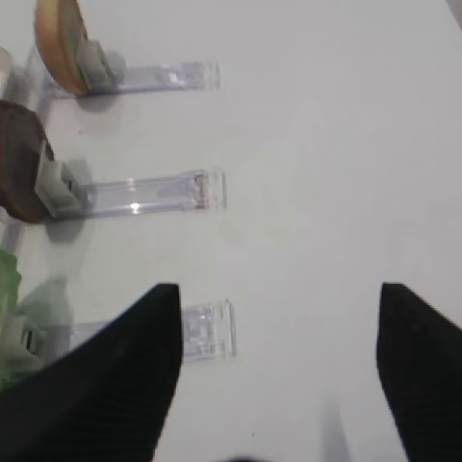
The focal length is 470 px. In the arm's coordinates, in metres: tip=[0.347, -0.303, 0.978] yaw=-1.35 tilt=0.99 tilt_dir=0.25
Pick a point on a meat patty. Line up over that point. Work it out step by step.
Meat patty: at (12, 162)
Spot straight below the gripper: (289, 447)
Error right in the image ≈ -0.181 m
Error up in the image ≈ 0.158 m
Image right, in the arm's axes = (cos(yaw), sin(yaw)) = (cos(-1.35), sin(-1.35)) = (0.219, -0.976)
Image up, in the arm's axes = (-sin(yaw), cos(yaw)) = (0.976, 0.219)
Move = error right × image right + error up × image up = -0.181 × (0.219, -0.976) + 0.158 × (0.976, 0.219) = (0.115, 0.211) m
New position = tip + move = (0.347, -0.303) + (0.115, 0.211) = (0.462, -0.092) m
Length of the move = √(0.115² + 0.211²) = 0.240 m
Lined up before moving (within 0.02 m)? 0.240 ≥ 0.02, so no
